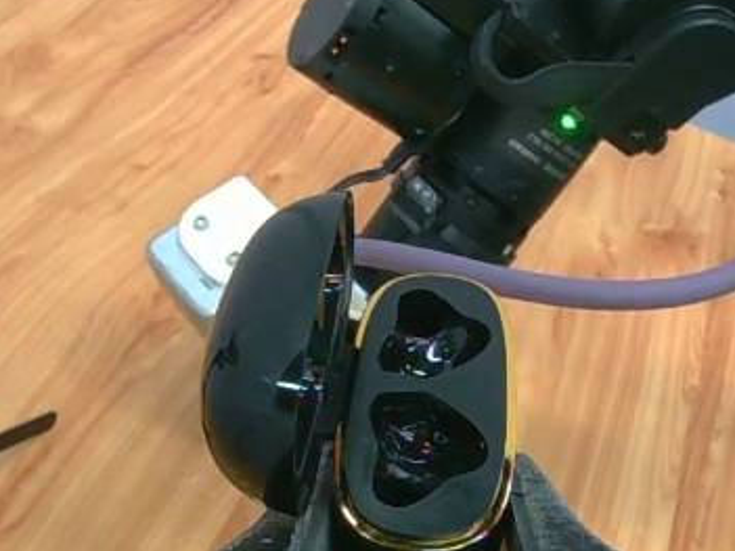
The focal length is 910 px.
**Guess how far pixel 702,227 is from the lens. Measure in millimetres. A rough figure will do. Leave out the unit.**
642

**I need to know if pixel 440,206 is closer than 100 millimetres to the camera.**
No

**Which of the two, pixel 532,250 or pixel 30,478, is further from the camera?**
pixel 532,250

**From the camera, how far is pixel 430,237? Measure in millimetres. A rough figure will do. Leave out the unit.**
351

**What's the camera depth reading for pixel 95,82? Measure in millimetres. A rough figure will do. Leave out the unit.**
642

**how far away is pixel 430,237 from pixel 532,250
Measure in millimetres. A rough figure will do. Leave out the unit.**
256

